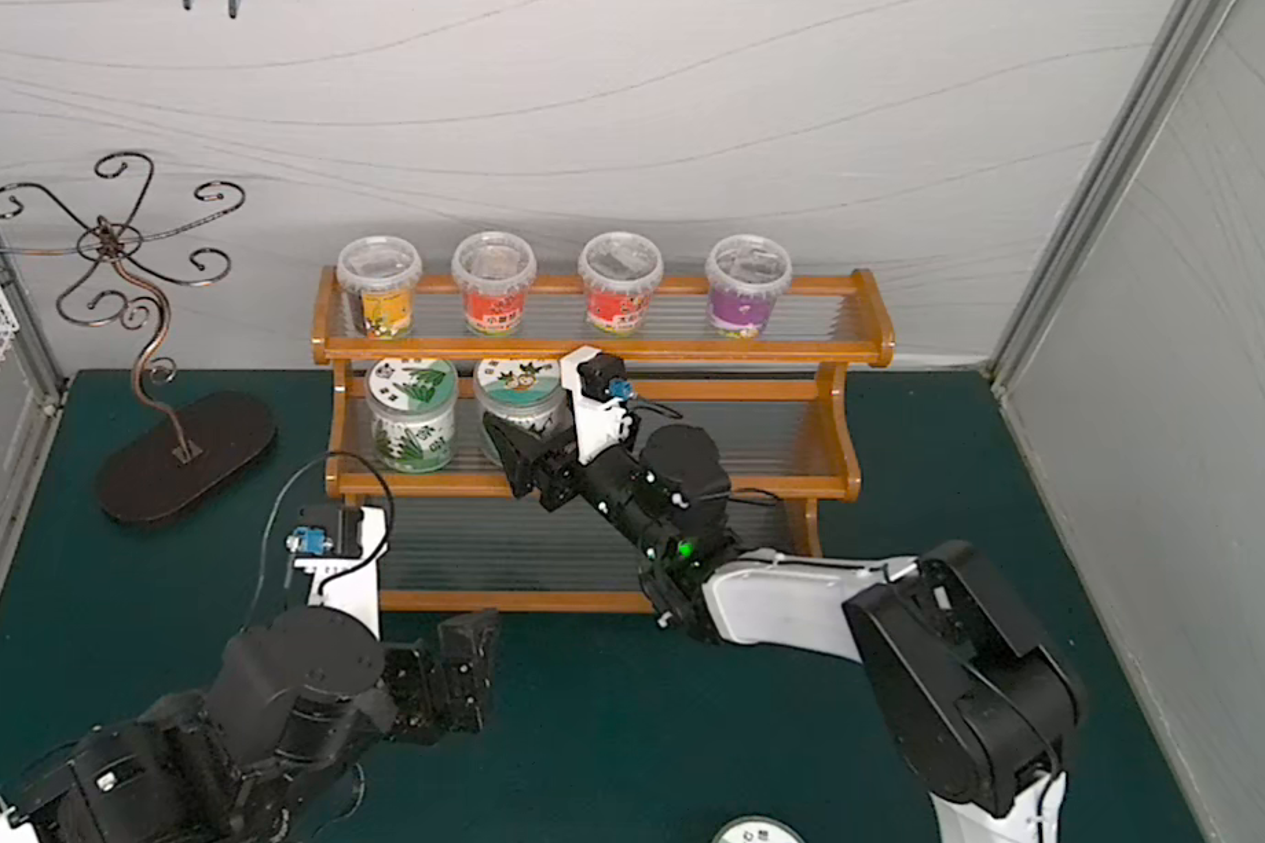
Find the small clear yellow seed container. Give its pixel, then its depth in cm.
(380, 272), 82.8 cm
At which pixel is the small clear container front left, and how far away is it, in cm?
(620, 271), 83.9 cm
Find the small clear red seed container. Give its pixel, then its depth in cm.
(494, 271), 83.7 cm
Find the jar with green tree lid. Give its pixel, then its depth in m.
(413, 398), 0.895 m
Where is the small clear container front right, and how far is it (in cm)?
(747, 271), 84.2 cm
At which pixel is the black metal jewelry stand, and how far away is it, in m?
(212, 436), 1.156 m
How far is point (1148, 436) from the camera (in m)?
0.852
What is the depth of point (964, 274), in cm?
116.0
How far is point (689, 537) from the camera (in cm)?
78.8
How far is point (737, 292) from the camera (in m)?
0.828
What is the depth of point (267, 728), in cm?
46.0
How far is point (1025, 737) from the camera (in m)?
0.555
